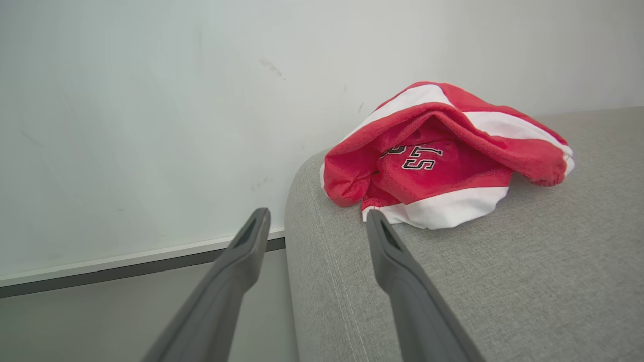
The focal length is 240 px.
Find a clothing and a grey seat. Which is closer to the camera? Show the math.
Clothing: at (430, 156), depth ≈ 19.8 cm
Grey seat: at (535, 269), depth ≈ 15.7 cm
Compare the depths: 15.7 < 19.8
Answer: grey seat
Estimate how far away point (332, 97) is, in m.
0.460
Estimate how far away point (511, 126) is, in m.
0.184
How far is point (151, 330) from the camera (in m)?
0.487
